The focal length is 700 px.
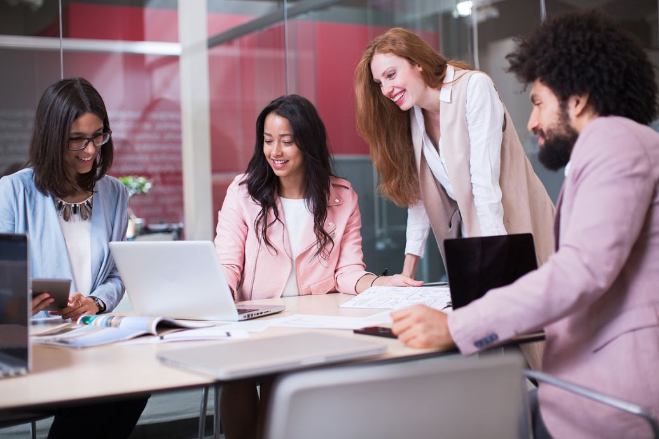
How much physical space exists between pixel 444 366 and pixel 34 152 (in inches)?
72.0

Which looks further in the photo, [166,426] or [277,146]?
[166,426]

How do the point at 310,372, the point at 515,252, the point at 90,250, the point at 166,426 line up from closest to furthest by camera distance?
the point at 310,372 → the point at 515,252 → the point at 90,250 → the point at 166,426

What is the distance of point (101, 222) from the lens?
2.59 meters

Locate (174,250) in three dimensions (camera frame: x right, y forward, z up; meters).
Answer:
(-0.42, 1.91, -0.08)

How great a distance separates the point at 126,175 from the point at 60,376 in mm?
4119

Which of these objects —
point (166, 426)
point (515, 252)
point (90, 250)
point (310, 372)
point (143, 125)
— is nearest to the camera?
point (310, 372)

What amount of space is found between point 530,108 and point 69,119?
3012 mm

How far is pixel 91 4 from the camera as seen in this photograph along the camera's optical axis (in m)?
5.12

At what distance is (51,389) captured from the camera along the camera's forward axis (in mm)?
1319

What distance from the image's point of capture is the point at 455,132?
9.00 feet

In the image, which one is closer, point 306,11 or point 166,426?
point 166,426

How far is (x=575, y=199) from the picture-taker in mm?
1434

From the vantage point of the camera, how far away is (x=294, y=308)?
2.29 metres

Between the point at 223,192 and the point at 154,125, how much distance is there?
0.75m

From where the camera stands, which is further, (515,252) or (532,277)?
(515,252)

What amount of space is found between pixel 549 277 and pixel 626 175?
25 centimetres

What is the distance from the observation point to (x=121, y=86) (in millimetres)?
5305

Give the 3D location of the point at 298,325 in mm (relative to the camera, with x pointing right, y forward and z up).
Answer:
(-86, 1920, -291)

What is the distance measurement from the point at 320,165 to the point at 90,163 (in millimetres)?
912

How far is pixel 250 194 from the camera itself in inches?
113

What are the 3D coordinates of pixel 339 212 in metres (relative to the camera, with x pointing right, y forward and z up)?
(0.04, 2.92, 0.03)

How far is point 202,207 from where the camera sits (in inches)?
219
